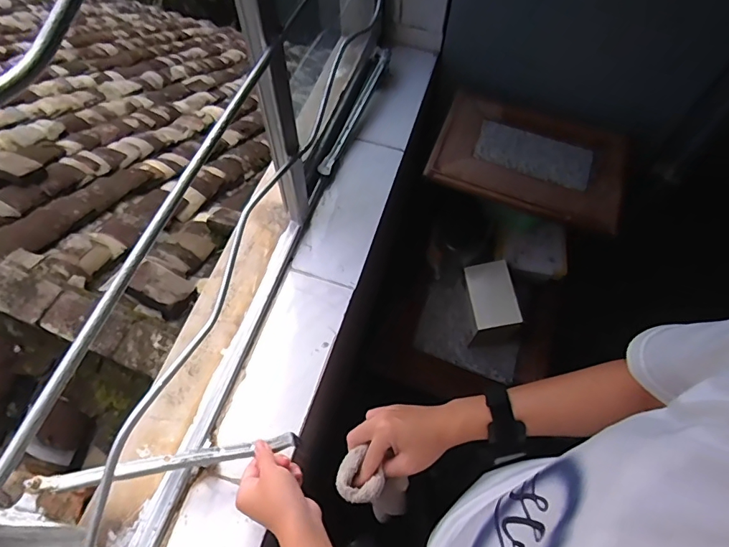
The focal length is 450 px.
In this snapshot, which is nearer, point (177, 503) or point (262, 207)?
point (177, 503)

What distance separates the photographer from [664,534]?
211mm

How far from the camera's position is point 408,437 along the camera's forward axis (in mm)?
457

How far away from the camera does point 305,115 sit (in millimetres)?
850

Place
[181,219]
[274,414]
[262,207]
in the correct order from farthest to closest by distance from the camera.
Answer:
[181,219] > [262,207] > [274,414]

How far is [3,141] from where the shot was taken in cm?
225.8

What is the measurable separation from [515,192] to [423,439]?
47.4 centimetres

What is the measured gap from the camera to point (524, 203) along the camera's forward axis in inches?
29.95

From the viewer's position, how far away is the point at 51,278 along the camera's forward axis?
59.57 inches

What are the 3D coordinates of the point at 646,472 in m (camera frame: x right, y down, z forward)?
(0.144, 0.102, 0.232)

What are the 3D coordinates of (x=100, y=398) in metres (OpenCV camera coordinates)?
(-0.796, 0.378, 1.367)

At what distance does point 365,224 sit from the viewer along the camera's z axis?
0.725 metres

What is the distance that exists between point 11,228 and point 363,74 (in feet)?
5.014

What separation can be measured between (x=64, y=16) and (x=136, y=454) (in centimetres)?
50.0

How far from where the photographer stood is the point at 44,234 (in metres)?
1.722

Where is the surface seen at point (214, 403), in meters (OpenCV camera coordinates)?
(-0.186, 0.161, 0.562)

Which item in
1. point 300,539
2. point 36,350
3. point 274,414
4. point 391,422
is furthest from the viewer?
point 36,350

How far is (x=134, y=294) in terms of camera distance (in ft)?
4.953

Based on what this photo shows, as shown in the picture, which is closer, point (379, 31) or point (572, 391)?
point (572, 391)

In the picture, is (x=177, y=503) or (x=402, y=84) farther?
(x=402, y=84)

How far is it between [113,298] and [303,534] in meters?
0.274

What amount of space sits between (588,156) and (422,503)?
638mm

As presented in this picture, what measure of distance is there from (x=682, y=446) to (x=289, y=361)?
44.9cm
